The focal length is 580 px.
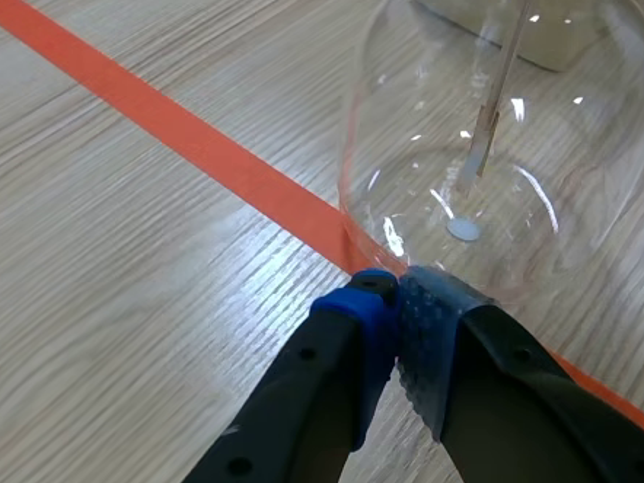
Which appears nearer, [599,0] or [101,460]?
[599,0]

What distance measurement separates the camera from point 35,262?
8.25 inches

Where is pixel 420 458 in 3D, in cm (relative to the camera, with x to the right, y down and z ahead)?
(2.9, 6.4, 16.5)

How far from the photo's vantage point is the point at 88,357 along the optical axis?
0.187 metres

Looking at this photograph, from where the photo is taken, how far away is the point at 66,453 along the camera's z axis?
0.558ft

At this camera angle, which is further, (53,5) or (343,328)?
(53,5)

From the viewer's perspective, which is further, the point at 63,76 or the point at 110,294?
the point at 63,76

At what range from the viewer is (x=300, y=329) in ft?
0.372

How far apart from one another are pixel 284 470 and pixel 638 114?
0.248 metres

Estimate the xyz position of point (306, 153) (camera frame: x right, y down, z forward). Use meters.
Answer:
(-0.006, -0.036, 0.240)

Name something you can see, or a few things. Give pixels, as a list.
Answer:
- flask (503, 99)

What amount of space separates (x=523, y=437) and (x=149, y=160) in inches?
7.52

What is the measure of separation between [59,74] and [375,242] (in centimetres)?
17.1

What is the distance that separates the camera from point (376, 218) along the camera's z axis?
21.3 cm

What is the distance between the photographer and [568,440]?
79 mm

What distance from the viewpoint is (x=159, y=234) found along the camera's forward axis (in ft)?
0.709

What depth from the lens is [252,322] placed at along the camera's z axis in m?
0.194

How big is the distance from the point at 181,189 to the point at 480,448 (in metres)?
0.160
